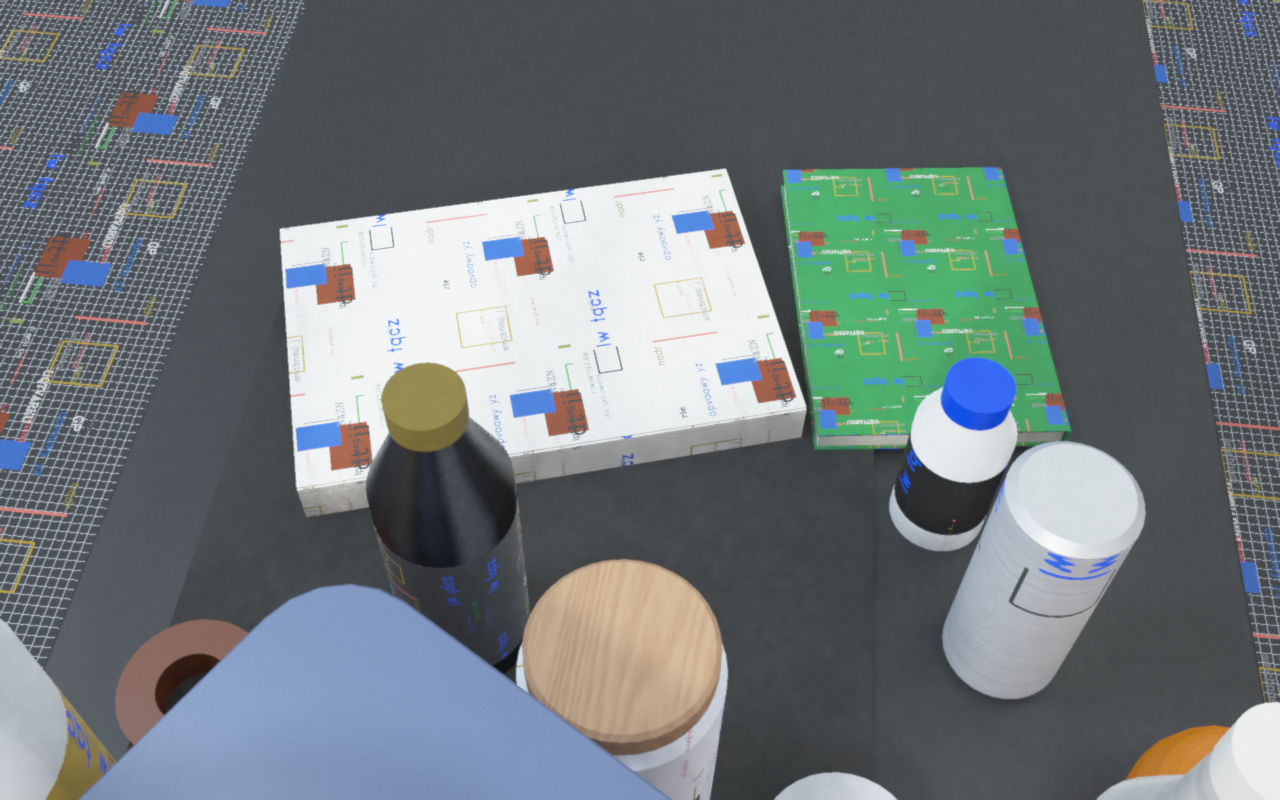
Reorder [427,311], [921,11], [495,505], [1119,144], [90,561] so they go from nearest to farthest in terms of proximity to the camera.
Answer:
[495,505] → [90,561] → [427,311] → [1119,144] → [921,11]

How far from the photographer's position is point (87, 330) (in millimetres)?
1870

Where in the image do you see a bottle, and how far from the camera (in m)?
[955,456], 0.599 m

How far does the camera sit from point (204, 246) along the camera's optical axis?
1.96 metres

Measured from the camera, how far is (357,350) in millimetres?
691

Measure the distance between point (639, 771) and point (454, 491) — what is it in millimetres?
120

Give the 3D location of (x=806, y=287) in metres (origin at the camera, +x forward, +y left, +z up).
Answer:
(0.735, -0.090, 0.060)

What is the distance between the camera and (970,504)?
2.050 ft

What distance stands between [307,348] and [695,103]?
298mm

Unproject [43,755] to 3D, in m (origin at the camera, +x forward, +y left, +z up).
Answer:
(0.419, 0.183, -0.109)

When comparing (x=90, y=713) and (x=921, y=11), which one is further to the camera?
(x=921, y=11)

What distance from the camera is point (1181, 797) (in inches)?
15.39

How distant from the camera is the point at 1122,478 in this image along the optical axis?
524mm

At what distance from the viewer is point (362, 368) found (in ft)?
2.24

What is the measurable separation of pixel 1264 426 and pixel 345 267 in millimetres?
1459

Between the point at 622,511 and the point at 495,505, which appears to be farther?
the point at 622,511

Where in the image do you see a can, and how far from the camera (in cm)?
[1041, 567], 52.0 cm

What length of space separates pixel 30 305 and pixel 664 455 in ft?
4.90

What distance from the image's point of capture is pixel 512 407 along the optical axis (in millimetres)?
671
